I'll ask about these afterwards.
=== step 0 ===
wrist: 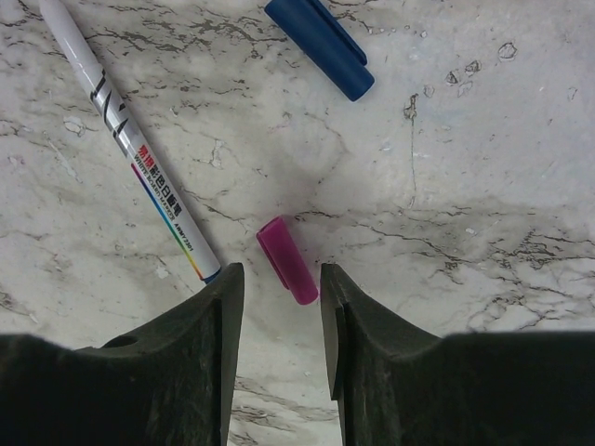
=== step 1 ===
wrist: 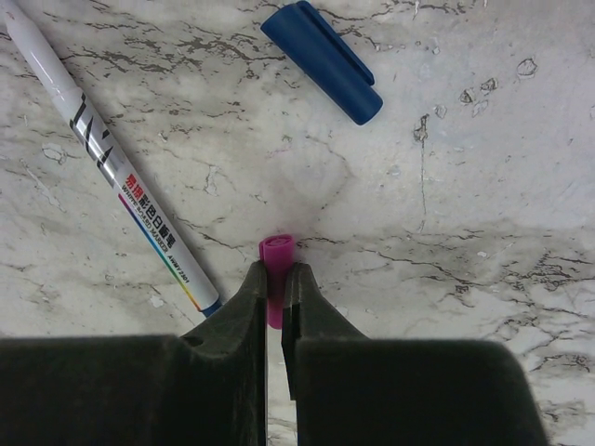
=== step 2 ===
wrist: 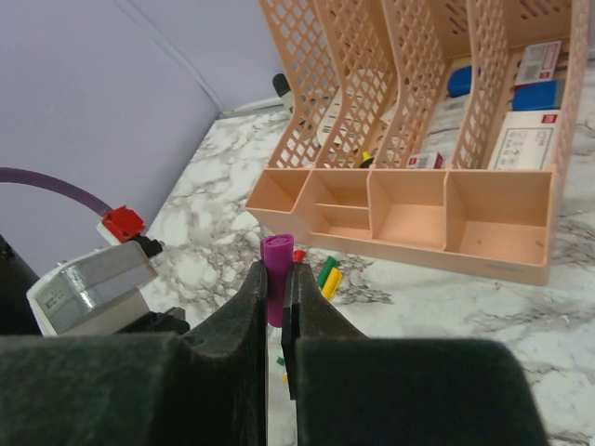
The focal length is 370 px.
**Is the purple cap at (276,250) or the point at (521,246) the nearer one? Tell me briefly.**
That would be the purple cap at (276,250).

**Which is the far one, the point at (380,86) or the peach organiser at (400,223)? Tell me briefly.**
The point at (380,86) is the more distant one.

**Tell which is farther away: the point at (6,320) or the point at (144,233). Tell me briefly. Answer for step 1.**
The point at (6,320) is deeper.

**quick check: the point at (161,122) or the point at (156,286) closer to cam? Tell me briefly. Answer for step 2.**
The point at (156,286).

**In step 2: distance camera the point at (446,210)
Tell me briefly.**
It's roughly 33.9 cm from the lens.

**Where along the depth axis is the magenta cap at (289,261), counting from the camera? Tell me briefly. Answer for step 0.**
Roughly 15.8 cm from the viewpoint.

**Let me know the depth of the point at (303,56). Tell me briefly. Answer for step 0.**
Roughly 12.9 cm.

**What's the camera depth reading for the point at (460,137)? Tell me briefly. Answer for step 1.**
The depth is 12.4 cm.

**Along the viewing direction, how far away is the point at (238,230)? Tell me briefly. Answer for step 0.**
I'd estimate 16.1 cm.

